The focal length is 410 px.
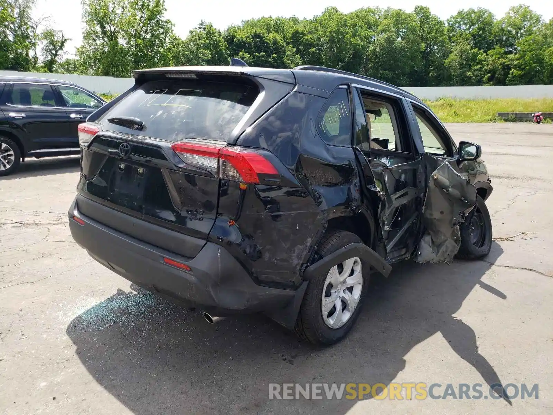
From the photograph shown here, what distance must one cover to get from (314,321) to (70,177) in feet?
23.1

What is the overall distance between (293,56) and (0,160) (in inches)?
2870

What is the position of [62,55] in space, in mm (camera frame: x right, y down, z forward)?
(-28900, -20583, 55719)

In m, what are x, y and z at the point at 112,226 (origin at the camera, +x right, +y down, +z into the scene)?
(-1.07, 0.12, 2.67)

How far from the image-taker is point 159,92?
2850 mm

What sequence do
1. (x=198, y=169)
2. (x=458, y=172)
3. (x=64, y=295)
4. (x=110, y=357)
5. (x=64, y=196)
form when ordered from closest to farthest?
(x=198, y=169) → (x=110, y=357) → (x=64, y=295) → (x=458, y=172) → (x=64, y=196)

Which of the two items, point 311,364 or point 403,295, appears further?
point 403,295

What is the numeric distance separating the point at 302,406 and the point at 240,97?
185 centimetres

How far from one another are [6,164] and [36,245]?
14.7 ft

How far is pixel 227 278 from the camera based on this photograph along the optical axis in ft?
7.36

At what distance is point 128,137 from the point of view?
101 inches

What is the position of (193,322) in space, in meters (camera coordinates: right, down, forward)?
(-0.63, 0.88, 3.15)

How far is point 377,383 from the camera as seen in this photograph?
102 inches

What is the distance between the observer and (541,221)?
6102 millimetres

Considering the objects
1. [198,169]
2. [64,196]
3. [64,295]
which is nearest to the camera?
[198,169]

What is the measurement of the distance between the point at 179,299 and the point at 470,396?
6.08 feet

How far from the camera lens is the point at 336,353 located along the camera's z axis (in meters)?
2.87

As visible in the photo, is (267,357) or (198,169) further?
(267,357)

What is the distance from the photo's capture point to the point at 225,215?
7.36 feet

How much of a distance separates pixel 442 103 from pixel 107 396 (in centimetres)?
4099

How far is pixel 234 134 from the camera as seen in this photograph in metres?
2.26

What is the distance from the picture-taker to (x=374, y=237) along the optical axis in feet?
10.4
